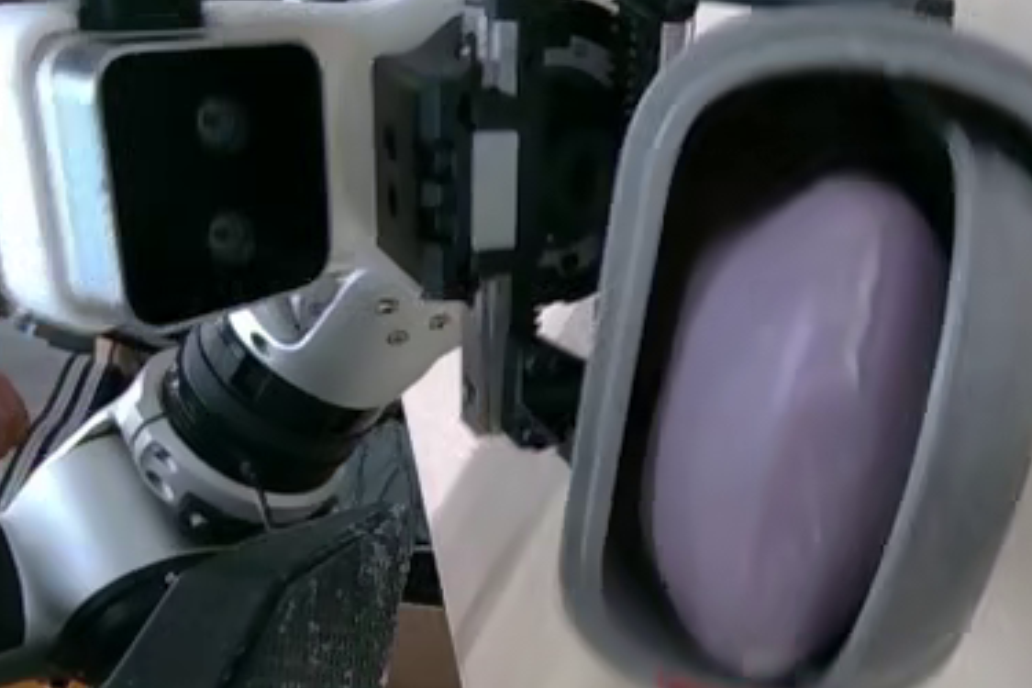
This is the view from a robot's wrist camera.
1. The lavender soap bar at pixel (788, 414) width? Report lengths in cm. Roughly is fine.
2
2. How big is the lavender soap bar at pixel (788, 414) along its longest side? Report lengths in cm. Roughly is fine.
4
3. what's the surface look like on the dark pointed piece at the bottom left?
fine ribbed texture with pale specks
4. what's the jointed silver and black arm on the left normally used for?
It's a robot arm, used to move and position a tool or gripper.
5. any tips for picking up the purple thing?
grip gently but securely, could slip
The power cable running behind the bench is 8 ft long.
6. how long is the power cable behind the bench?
The power cable is 8 ft long.
